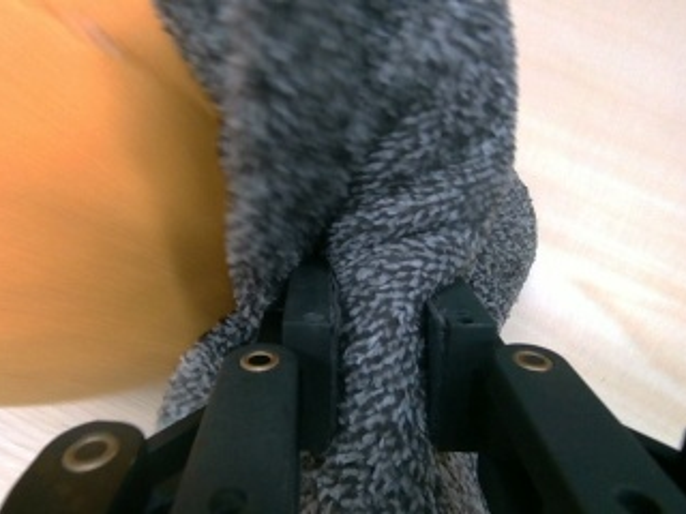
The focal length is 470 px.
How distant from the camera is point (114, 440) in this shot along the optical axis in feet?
0.189

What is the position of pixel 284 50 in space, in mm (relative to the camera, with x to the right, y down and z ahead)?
(-9, -33, 74)

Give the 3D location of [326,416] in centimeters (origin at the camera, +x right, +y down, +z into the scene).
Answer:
(-0.3, 2.5, 7.4)

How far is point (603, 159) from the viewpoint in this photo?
18.9 centimetres

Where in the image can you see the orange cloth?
(11, 215)

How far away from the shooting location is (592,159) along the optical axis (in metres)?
0.188

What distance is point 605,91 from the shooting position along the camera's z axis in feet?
0.664

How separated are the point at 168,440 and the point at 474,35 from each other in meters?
0.080

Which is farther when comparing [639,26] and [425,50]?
[639,26]

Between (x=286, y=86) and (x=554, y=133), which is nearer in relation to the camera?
(x=286, y=86)

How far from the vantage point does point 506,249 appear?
0.122 metres

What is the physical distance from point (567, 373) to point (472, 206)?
3.4 cm

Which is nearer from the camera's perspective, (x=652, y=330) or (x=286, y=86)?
(x=286, y=86)

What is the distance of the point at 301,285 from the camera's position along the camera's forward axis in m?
0.085

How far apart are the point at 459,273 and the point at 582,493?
4.8cm

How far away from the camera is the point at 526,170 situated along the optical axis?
0.182m

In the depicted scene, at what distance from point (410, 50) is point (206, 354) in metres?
0.066

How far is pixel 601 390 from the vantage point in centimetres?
15.4
